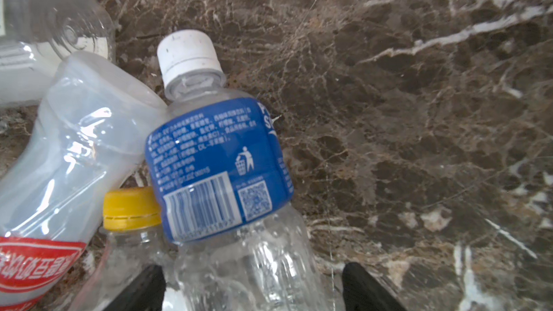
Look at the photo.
- To drag the yellow cap at (131,207) away from the bottle at (248,277), should I pull it rightward in the picture?
= no
- If a tool sits on the left side of the yellow cap at (131,207) in the camera's view and pushes it sideways, will the yellow cap at (131,207) move away from the gripper?
= no
